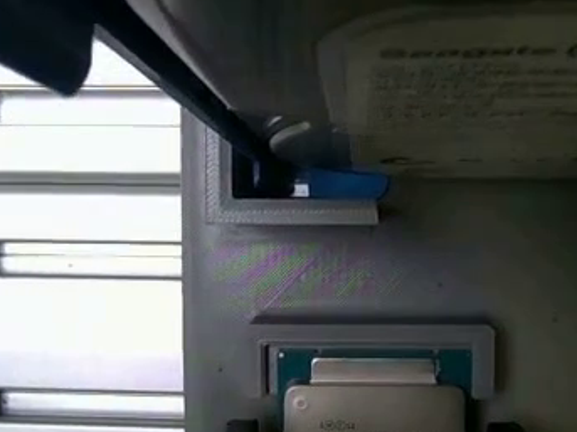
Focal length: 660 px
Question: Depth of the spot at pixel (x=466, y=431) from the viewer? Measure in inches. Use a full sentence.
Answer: From where the picture was taken, the spot at pixel (x=466, y=431) is about 6.1 inches away.

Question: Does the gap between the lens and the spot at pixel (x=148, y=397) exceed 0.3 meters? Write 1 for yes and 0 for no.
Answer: 0

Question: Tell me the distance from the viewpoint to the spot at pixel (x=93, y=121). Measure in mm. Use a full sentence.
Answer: Looking through the camera, the spot at pixel (x=93, y=121) is about 173 millimeters away.

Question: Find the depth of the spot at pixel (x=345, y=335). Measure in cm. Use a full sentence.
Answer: The spot at pixel (x=345, y=335) is at a depth of 15.0 centimeters.

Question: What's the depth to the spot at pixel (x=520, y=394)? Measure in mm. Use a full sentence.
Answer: In camera coordinates, the spot at pixel (x=520, y=394) has a depth of 156 millimeters.

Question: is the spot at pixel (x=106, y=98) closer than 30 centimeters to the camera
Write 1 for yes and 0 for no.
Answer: 1

